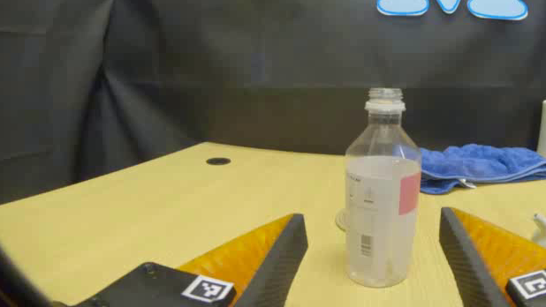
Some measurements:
**Depth estimate for the uncapped bottle @ (382,194), please. Roughly is fine. Spell it out.**
One hundred eighty-nine millimetres

**Determine whether point (289,240) is located at a distance greater than 56 millimetres from the camera. Yes or no?**
Yes

**Camera distance of point (308,113)? Roughly is fine. Spell it out.**
Six hundred seventy-nine millimetres

**How far back from the lens is point (528,116)? Roughly is fine. Spell it out.**
Four hundred fifty-eight millimetres

**How far into the scene is point (354,85), counting from the camera? Roughly is fine. Spell it out.**
Six hundred three millimetres

**Estimate how far the uncapped bottle @ (382,194) lies from point (137,189) in the physical scene. Roughly is fine. Spell it out.**
Four hundred eighty-three millimetres

